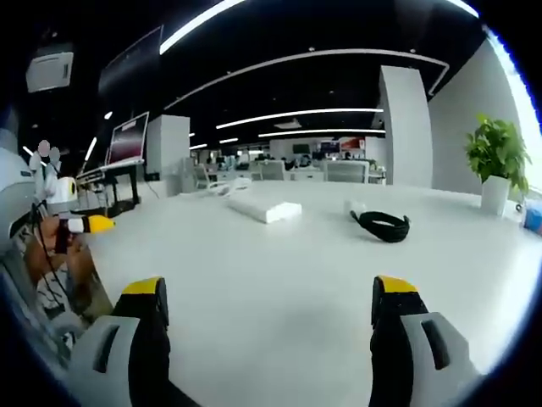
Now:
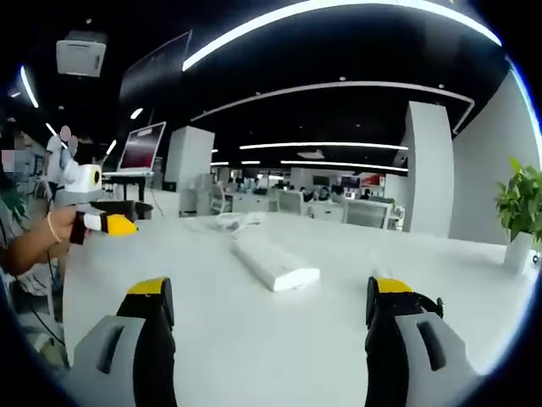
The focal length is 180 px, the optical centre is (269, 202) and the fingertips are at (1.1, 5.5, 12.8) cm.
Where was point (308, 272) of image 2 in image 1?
[292, 206]
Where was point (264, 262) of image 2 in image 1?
[255, 203]
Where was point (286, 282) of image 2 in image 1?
[275, 215]
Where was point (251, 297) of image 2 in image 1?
[246, 232]
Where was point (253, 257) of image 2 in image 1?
[245, 202]
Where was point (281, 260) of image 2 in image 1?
[269, 201]
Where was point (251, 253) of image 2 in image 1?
[242, 201]
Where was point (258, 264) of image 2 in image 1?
[250, 206]
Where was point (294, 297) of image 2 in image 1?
[283, 226]
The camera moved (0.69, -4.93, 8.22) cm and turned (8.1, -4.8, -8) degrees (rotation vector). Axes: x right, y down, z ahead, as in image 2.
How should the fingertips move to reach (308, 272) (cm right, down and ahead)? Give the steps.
Match in image 1: (292, 206)
Lens distortion: too large to triangulate
Depth by eye ≈ 27.9 cm
Right of the camera ≈ 6.5 cm
Down from the camera ≈ 11.7 cm
From the fingertips = (right, down, depth) − fingertips = (6.5, 11.7, 27.9) − (1.1, 5.5, 12.8) = (5.4, 6.2, 15.1) cm
Is that point where the fingertips would close? no
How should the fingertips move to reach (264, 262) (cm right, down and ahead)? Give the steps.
Match in image 1: (255, 203)
Lens distortion: too large to triangulate
Depth by eye ≈ 31.5 cm
Right of the camera ≈ -1.0 cm
Down from the camera ≈ 10.9 cm
From the fingertips = (right, down, depth) − fingertips = (-1.0, 10.9, 31.5) − (1.1, 5.5, 12.8) = (-2.1, 5.4, 18.7) cm
Is that point where the fingertips would close? no
